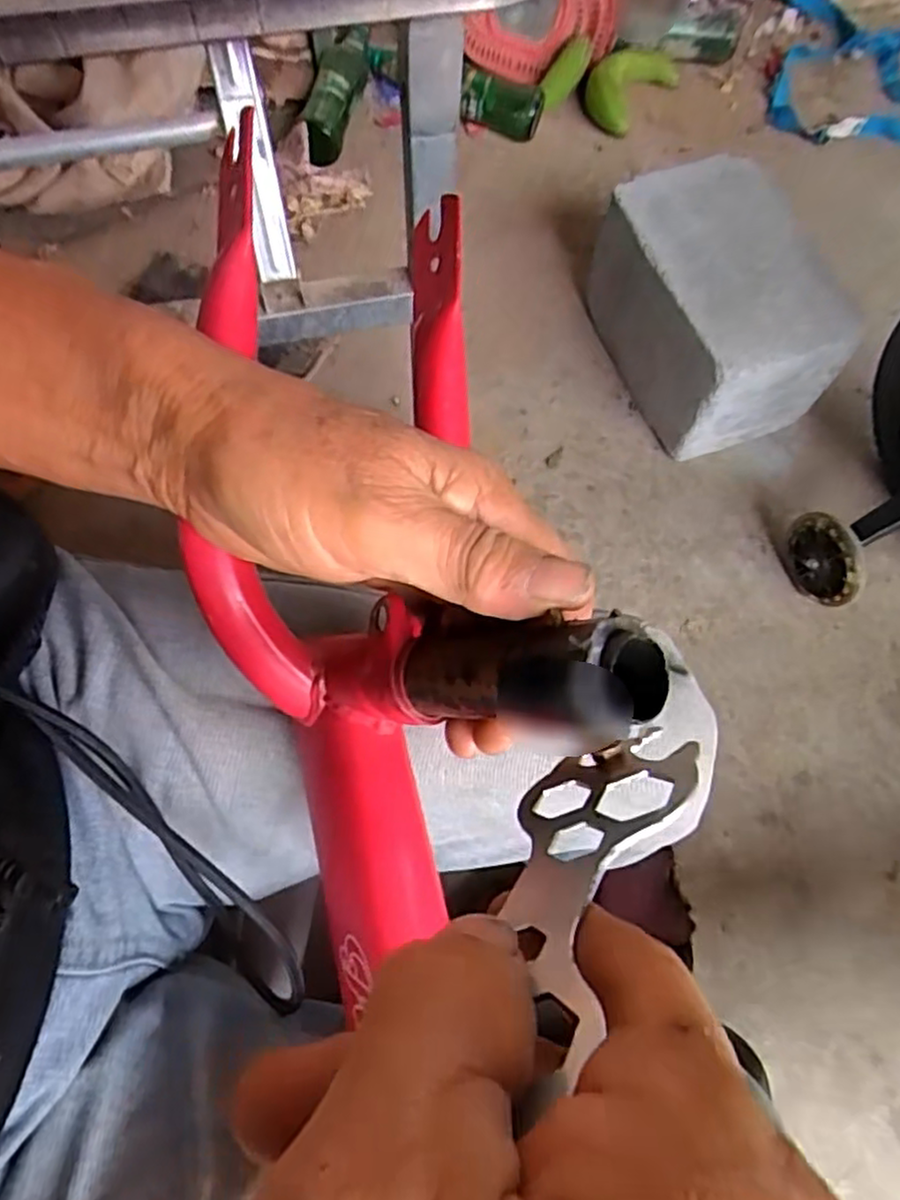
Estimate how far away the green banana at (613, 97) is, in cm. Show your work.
Edge pixels: (590, 121), (660, 51)
Real span ≈ 14.0 cm
Span in pixels = √((660 - 590)² + (121 - 51)²) = 99 px
Focal length ≈ 710 px
Depth = focal length · real span / span in pixels = 710 · 14.0 / 99 = 100.4 cm
